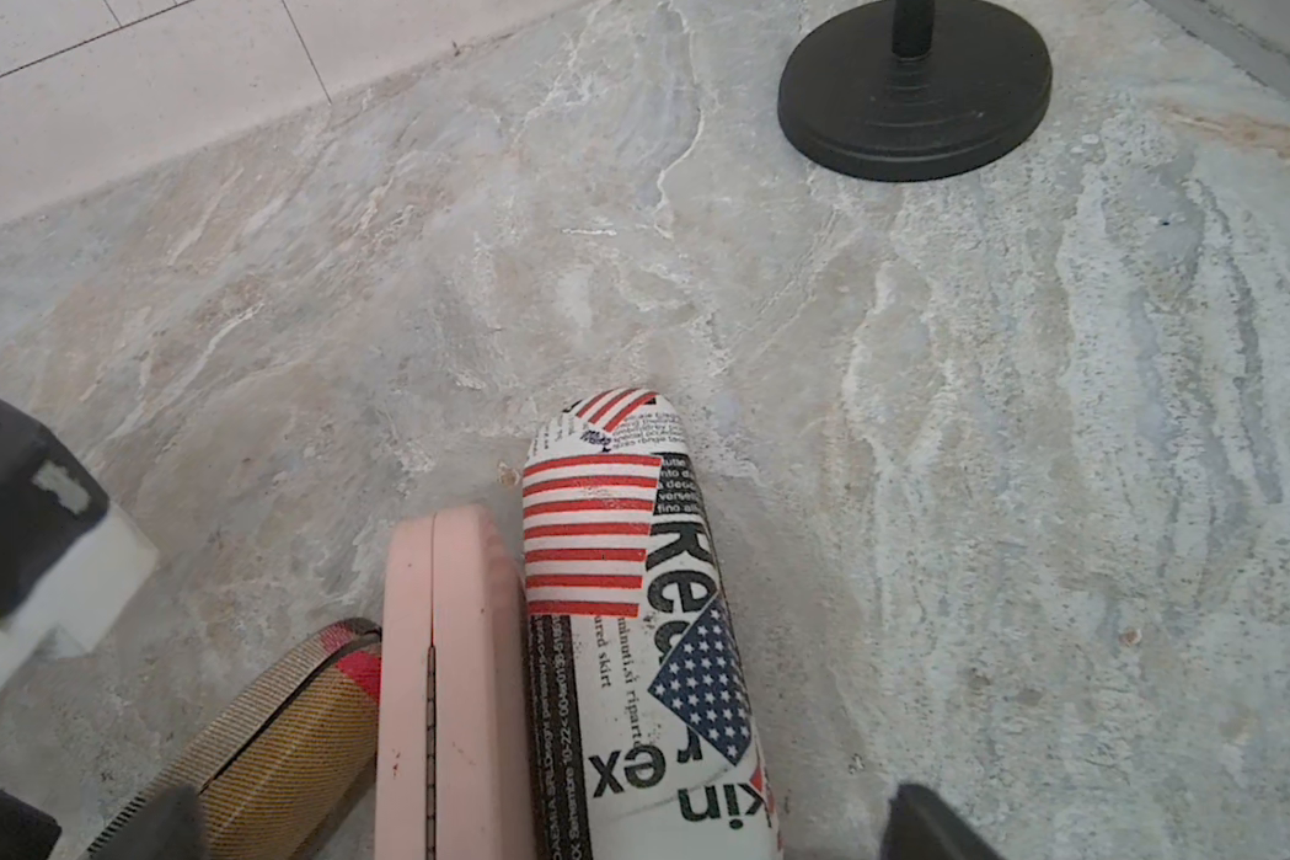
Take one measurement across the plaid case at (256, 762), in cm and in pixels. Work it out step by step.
Real size: about 4.6 cm
Edge pixels: (214, 719), (324, 830)
Size in the image = sqrt((324 - 214)^2 + (830 - 719)^2) = 156 px
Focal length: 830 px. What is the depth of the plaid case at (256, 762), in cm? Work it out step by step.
Depth = focal length * real size / size in the image = 830 * 4.6 / 156 = 24.5 cm
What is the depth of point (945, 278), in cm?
32.5
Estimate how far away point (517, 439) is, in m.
0.335
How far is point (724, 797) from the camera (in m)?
0.205
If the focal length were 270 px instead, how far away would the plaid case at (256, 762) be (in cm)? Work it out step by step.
Depth = focal length * real size / size in the image = 270 * 4.6 / 156 = 8.0 cm
